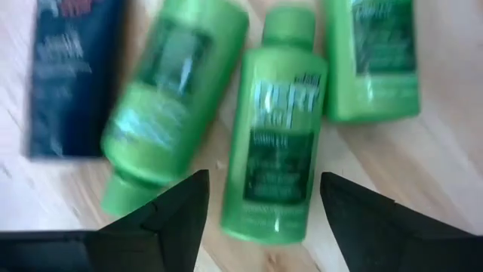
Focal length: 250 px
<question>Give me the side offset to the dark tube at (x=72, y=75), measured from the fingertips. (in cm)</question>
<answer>Left by 8.0 cm</answer>
